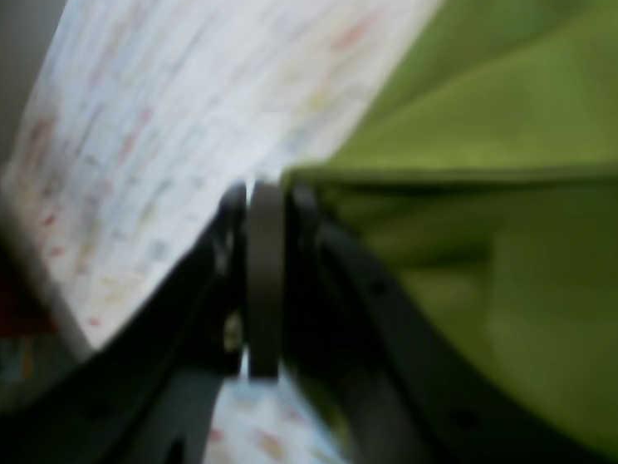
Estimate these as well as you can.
point 398,360 range from camera	6.6 cm
point 272,152 range from camera	21.5 cm
point 213,3 range from camera	23.5 cm
